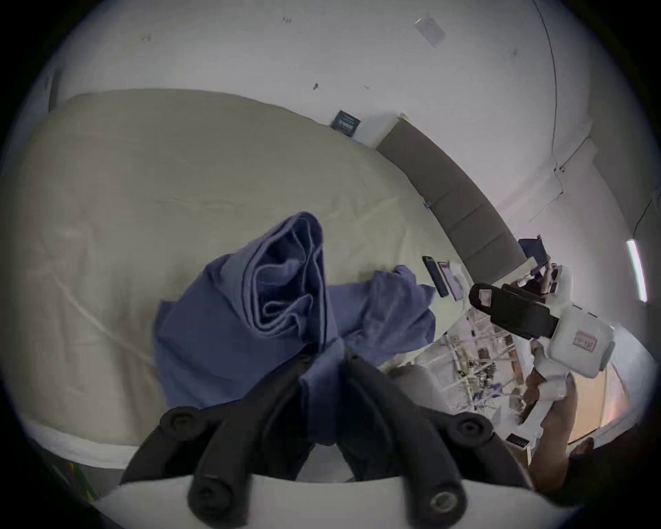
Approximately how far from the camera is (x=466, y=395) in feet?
3.862

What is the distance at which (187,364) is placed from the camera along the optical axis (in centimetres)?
13.7

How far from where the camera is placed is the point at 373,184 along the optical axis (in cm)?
67.4

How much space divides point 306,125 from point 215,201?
2.390 feet

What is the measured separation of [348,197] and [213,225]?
36.9cm

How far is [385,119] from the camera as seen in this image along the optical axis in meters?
1.069

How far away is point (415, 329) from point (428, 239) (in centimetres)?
49.7

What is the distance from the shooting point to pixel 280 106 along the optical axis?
80.5cm

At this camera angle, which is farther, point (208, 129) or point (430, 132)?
point (430, 132)

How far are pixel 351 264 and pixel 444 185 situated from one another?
0.809 metres

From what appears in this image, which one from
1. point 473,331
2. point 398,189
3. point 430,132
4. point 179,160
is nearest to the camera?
point 179,160

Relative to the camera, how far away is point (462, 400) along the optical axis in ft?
3.735

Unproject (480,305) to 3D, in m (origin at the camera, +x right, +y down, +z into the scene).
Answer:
(0.193, 0.052, 0.201)

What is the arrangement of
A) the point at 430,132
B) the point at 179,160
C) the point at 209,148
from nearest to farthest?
1. the point at 179,160
2. the point at 209,148
3. the point at 430,132

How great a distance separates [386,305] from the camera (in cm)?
30.8

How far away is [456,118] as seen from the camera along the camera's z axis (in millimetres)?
1126

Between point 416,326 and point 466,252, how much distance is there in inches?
26.09

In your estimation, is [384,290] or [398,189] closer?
[384,290]

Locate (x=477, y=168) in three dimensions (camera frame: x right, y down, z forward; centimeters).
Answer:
(180.5, -119.6, 176.5)

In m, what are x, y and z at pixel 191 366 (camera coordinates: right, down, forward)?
(-0.133, 0.096, 0.139)

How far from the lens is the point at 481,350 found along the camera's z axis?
5.298 feet

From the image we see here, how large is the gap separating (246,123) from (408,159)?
2.960 ft

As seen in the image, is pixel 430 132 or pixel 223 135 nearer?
pixel 223 135
